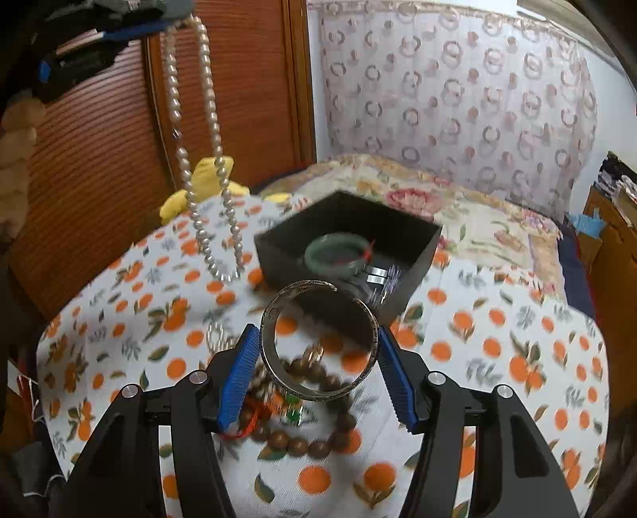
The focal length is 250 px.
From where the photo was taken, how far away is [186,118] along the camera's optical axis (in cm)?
66.0

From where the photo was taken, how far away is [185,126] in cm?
66.9

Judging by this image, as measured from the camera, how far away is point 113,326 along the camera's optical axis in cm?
20.9

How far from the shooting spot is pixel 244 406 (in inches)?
5.80

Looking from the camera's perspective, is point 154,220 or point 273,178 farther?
point 273,178

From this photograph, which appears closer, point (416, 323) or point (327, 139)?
point (416, 323)

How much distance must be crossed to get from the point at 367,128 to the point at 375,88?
1.232 ft

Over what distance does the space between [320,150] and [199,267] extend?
2207 mm

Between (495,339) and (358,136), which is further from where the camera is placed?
(358,136)

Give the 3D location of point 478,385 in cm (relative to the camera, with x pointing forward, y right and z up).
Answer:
(14.8, 12.9, -9.2)

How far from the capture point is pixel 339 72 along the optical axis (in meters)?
1.593

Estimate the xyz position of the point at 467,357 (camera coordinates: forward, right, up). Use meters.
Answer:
(0.169, 0.126, -0.074)

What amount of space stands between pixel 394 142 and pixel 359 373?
2048 mm

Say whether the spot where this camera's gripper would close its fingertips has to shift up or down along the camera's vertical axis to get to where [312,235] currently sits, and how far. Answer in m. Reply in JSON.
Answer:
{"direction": "up", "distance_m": 0.074}

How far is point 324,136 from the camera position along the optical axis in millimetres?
2072

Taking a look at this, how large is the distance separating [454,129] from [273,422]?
2024 millimetres

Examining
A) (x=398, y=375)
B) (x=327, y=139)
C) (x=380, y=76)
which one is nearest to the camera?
(x=398, y=375)

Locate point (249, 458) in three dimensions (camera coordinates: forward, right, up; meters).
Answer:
(0.125, -0.046, -0.128)

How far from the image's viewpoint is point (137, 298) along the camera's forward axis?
243 millimetres

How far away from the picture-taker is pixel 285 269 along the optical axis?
20.0 cm

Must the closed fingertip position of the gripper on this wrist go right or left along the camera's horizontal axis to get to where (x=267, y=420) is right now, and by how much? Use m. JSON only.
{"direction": "left", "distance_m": 0.036}

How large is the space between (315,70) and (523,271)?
86.02 inches

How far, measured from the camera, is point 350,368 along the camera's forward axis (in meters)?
0.176

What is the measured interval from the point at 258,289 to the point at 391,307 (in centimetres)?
13.7

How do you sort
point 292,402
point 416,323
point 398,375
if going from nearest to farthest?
point 398,375 < point 292,402 < point 416,323

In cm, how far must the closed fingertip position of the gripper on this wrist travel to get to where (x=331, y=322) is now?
7.0

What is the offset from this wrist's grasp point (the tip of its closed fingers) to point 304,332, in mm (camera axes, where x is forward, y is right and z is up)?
(74, -12, -17)
